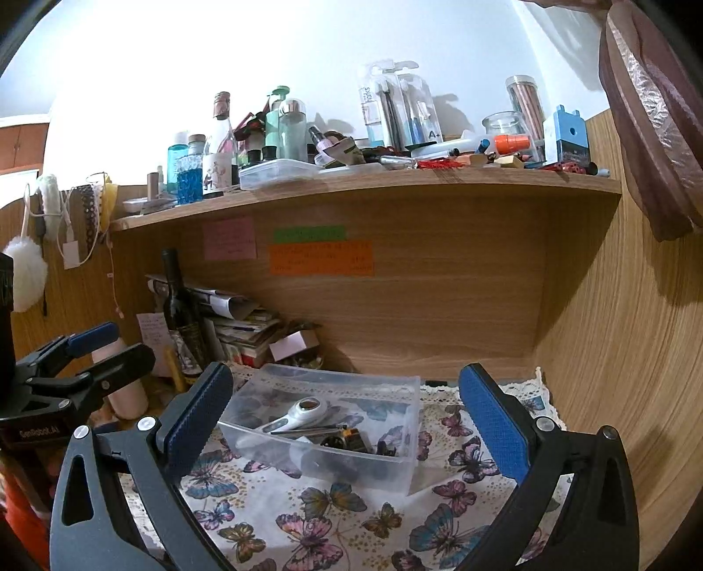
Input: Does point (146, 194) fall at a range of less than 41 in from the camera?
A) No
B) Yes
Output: B) Yes
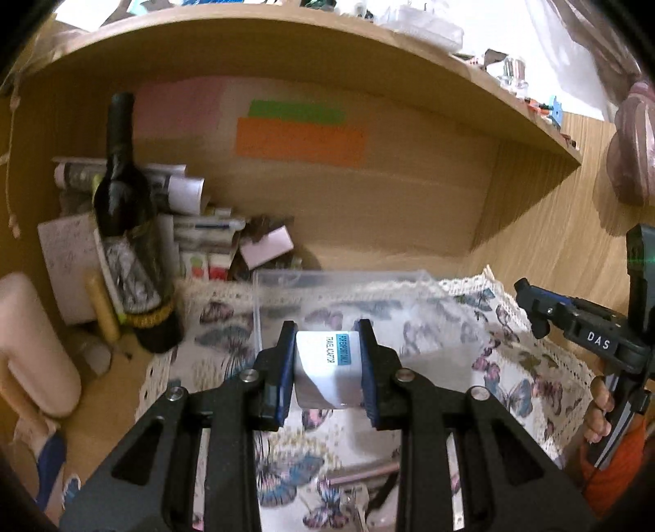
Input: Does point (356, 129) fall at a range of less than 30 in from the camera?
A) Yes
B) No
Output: A) Yes
